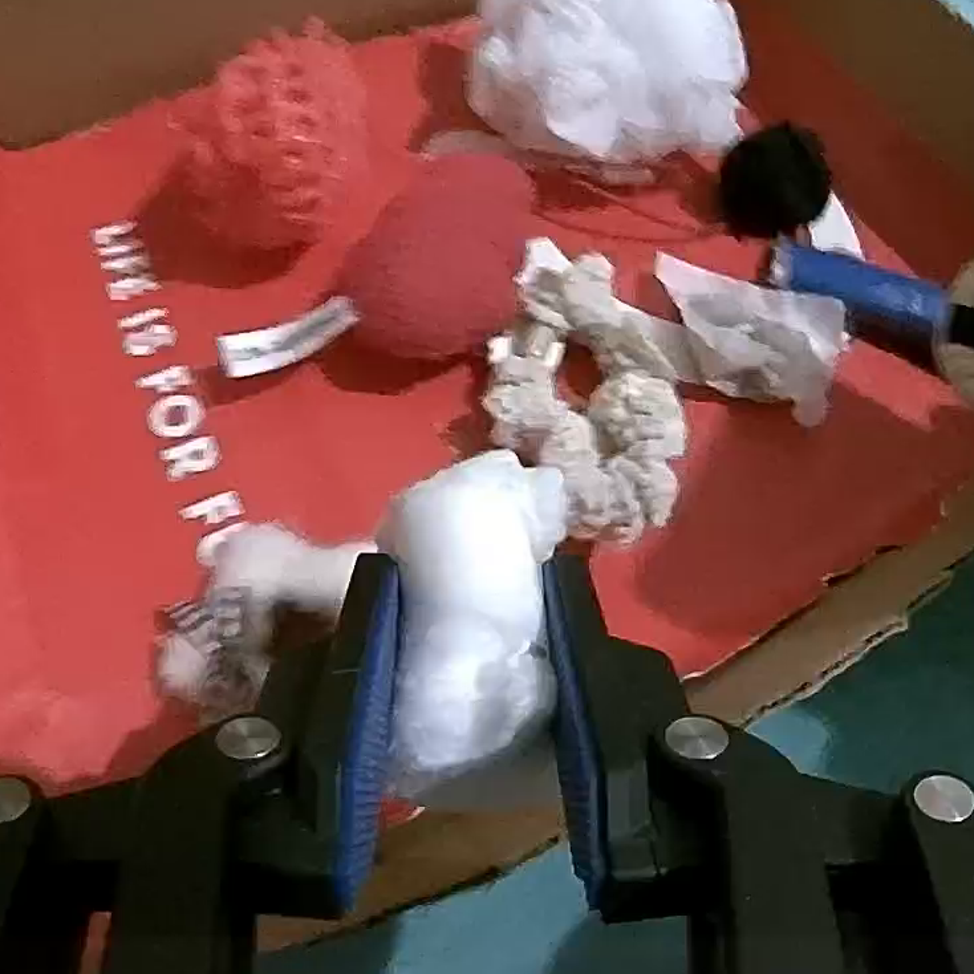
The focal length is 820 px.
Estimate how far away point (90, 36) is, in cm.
24.1
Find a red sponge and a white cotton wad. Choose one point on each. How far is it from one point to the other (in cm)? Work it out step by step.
Red sponge: at (431, 276), depth ≈ 19.9 cm
White cotton wad: at (608, 55), depth ≈ 23.0 cm
Difference in the image plane ≈ 8.8 cm
Depth difference = 23.0 - 19.9 = 3.1 cm
Total distance = √(difference in the image plane² + depth difference²) = √(8.8² + 3.1²) = 9.3 cm
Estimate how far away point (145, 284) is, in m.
0.231
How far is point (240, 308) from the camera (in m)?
0.227
